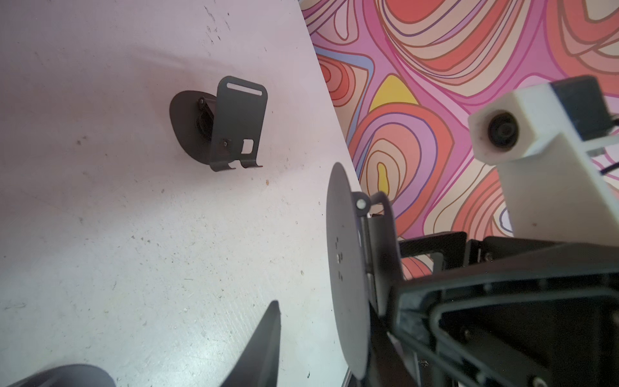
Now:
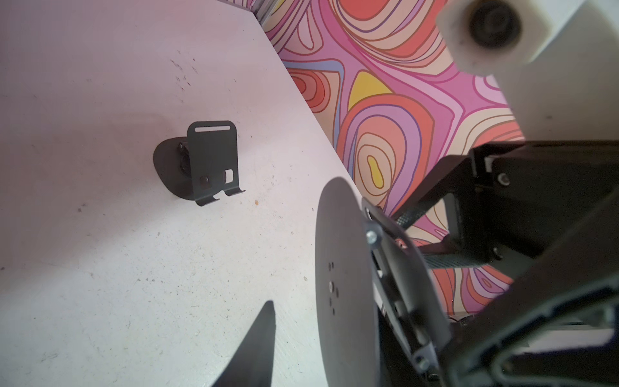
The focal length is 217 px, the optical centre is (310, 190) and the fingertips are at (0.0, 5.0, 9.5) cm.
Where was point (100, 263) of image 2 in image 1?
[92, 209]
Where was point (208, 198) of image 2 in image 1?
[223, 165]
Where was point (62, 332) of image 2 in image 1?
[35, 280]
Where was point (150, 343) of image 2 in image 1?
[134, 311]
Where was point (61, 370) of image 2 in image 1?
[27, 324]
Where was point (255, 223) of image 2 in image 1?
[263, 204]
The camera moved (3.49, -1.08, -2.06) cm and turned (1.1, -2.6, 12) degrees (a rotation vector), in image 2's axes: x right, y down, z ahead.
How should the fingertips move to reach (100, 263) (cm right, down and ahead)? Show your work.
Same point in image 1: (92, 209)
Lens distortion: small
Corrected for the turn = (92, 209) rotated by (-1.1, 2.6, -12) degrees = (119, 255)
Disparity in x = 119 - 100 = 19 px
Pixels from centre = 119 - 310 = -191 px
Depth = (focal length * move right - pixels from centre * move ahead) / disparity = (217 * 3.49 - (-191) * (-2.06)) / 19 = (757.33 - 393.46) / 19 = 363.87 / 19 = 19.2 cm
Right of the camera: about -18.7 cm
Down from the camera: about 6.1 cm
From the fingertips = (right, down, depth) - fingertips = (-18.7, 6.1, 19.2) - (0.0, 5.0, 9.5) = (-18.7, 1.1, 9.7) cm
If I closed now, would that point be between the fingertips? no
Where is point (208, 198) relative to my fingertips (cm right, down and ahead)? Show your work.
Same point in image 1: (223, 165)
Lens distortion: small
Corrected for the turn = (223, 165) rotated by (-1.1, 2.6, -12) degrees = (231, 187)
Disparity in x = 231 - 208 = 23 px
Pixels from centre = 231 - 310 = -79 px
Depth = (focal length * move right - pixels from centre * move ahead) / disparity = (217 * 3.49 - (-79) * (-2.06)) / 23 = (757.33 - 162.74) / 23 = 594.59 / 23 = 25.9 cm
Right of the camera = (x - centre x) * depth / focal length = (208 - 310) * 25.9 / 217 = -12.2 cm
Down from the camera = (y - centre y) * depth / focal length = (198 - 190) * 25.9 / 217 = 1.0 cm
From the fingertips = (right, down, depth) - fingertips = (-12.2, 1.0, 25.9) - (0.0, 5.0, 9.5) = (-12.2, -4.0, 16.4) cm
If I closed now, would that point be between the fingertips? no
